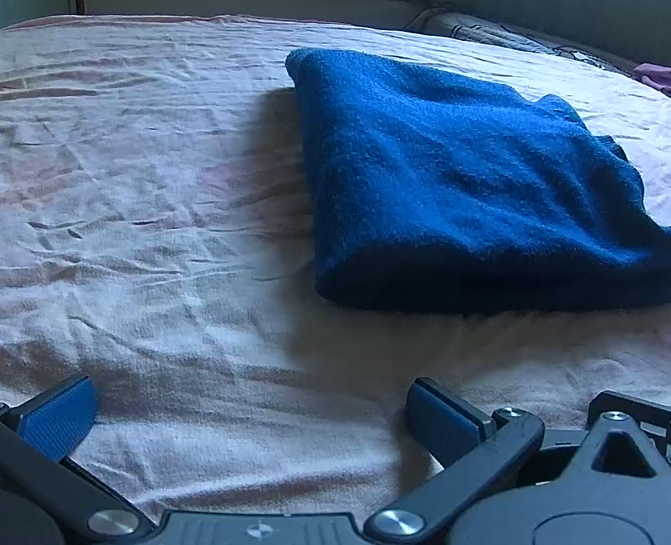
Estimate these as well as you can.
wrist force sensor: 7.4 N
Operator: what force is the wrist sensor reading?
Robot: The wrist force sensor reads 7.4 N.
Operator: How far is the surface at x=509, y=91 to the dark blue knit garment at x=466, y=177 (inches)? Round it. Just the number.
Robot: 5
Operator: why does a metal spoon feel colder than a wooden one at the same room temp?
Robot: Metal conducts heat away from your hand faster than wood does.
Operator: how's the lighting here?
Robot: Dim and a bit uneven, with soft shadows.
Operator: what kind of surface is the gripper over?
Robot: It's over a wrinkled, pale pinkish sheet, probably on a bed.
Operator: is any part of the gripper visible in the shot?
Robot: Yes, its jaws show along the bottom edge.
